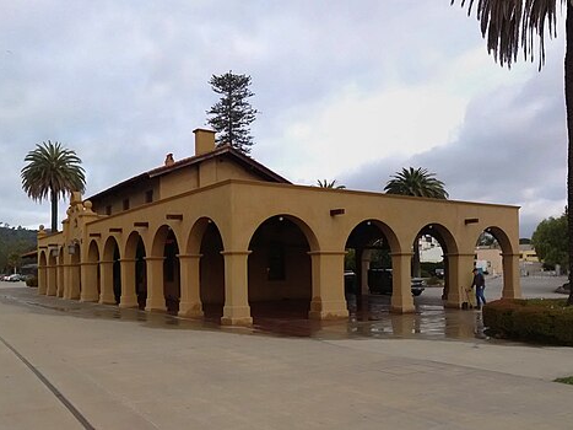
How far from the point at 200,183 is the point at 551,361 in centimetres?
2159

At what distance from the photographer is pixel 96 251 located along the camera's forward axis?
3466 centimetres

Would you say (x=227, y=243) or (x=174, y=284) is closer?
(x=227, y=243)

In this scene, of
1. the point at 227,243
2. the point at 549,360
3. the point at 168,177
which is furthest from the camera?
the point at 168,177

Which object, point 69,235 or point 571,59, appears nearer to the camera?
point 571,59

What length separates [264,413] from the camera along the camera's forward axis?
7.61 meters

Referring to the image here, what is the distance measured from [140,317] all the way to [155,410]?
1550 centimetres

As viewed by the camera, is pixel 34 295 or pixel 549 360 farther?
pixel 34 295

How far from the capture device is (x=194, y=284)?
22.3 m

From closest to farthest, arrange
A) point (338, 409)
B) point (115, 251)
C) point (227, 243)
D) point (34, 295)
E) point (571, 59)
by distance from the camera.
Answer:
1. point (338, 409)
2. point (571, 59)
3. point (227, 243)
4. point (115, 251)
5. point (34, 295)

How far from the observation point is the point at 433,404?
788 centimetres

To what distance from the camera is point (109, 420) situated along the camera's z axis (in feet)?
24.1

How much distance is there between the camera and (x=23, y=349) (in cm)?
1397

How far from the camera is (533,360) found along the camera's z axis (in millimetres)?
11521

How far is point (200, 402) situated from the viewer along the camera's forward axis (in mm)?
8286

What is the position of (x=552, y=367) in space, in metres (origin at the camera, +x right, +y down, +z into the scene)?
(4.48, 2.57, 10.65)

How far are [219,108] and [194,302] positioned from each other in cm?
4501

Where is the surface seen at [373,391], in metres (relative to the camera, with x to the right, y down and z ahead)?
(1.21, 2.44, 8.78)

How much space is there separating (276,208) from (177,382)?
10.5 meters

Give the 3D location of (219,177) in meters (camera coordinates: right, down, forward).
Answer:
(-3.36, -1.86, 31.46)

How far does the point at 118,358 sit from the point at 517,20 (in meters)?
12.5

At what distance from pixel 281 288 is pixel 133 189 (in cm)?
960

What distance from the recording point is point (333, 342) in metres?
14.6
